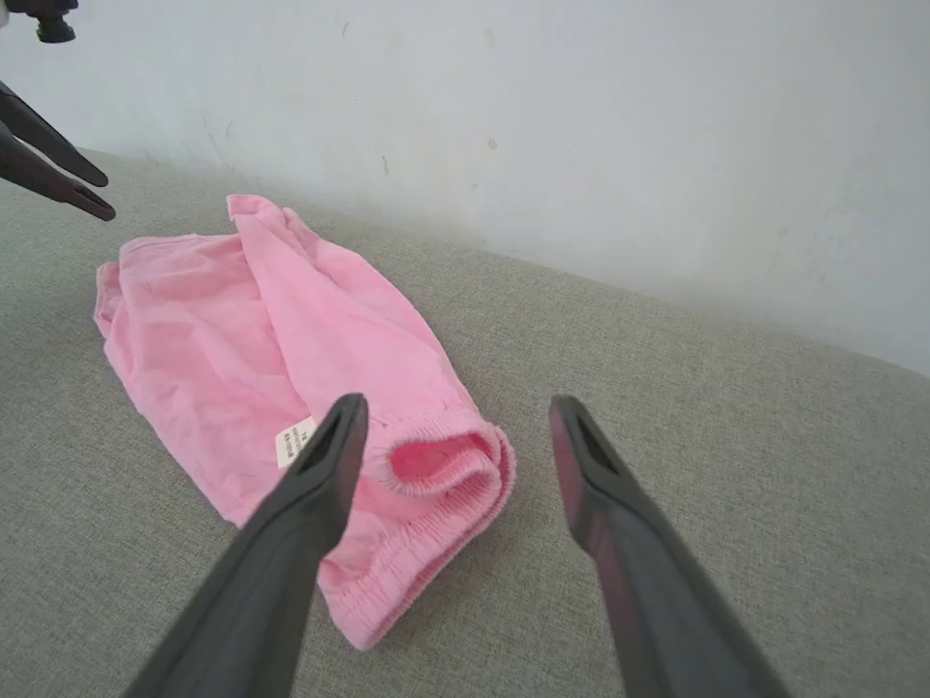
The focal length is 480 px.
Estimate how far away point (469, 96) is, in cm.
41.5
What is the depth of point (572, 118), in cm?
39.4
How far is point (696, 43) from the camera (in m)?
0.322
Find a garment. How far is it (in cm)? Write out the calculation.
Position in the image: (250, 338)
Edge pixels: (202, 491), (400, 293)
Span in the image = sqrt((400 - 202)**2 + (491 - 293)**2) = 280 px
True span ~ 15.8 cm
Depth = focal length * true span / span in the image = 480 * 15.8 / 280 = 27.1 cm
